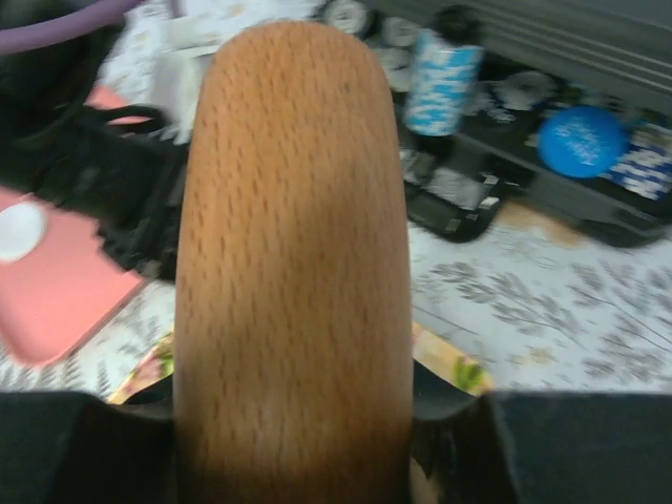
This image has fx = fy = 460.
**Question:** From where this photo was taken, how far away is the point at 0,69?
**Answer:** 7.2 inches, roughly.

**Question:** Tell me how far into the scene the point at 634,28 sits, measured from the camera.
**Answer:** About 9.3 inches.

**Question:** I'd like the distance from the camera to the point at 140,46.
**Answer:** Around 20.0 inches.

